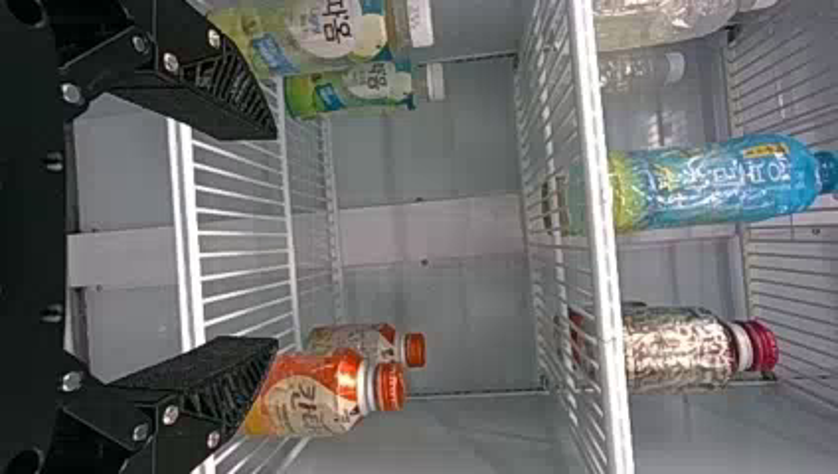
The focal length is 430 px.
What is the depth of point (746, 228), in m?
0.556
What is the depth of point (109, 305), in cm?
68.9
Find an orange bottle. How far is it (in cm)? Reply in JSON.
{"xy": [325, 390], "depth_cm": 32.3}
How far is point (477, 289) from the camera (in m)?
0.618
